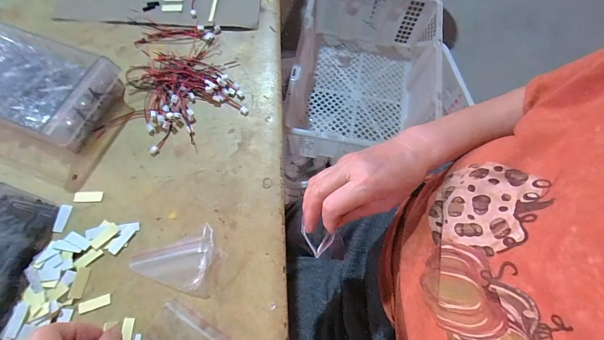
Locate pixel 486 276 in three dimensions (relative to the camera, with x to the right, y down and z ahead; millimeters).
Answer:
(140, 81, 226)

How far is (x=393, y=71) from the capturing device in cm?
88.5

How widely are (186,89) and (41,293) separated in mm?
251

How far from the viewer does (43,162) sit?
0.33 metres

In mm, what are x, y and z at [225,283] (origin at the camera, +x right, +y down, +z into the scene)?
(-74, 111, 291)

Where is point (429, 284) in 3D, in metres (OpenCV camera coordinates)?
(0.122, 0.109, 0.284)

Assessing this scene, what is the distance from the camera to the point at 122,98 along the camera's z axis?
363 mm

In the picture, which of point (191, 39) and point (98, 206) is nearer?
point (98, 206)

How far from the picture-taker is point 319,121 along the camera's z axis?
82.6 centimetres

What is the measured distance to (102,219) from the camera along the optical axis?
310mm

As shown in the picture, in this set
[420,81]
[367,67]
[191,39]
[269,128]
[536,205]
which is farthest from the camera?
[367,67]

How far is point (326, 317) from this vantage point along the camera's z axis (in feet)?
1.49

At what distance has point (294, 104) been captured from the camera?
32.61 inches

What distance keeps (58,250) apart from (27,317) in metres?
0.06

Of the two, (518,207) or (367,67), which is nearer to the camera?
(518,207)

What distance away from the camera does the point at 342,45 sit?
92.4 centimetres

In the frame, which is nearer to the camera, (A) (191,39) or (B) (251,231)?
(B) (251,231)

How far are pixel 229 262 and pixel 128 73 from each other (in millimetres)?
269

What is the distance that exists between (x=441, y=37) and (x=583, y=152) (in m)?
0.67

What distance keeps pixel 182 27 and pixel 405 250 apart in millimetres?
403

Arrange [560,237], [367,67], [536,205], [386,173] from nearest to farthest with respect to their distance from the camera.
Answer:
1. [560,237]
2. [536,205]
3. [386,173]
4. [367,67]

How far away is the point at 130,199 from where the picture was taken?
0.32m

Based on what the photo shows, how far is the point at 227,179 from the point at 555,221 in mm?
284
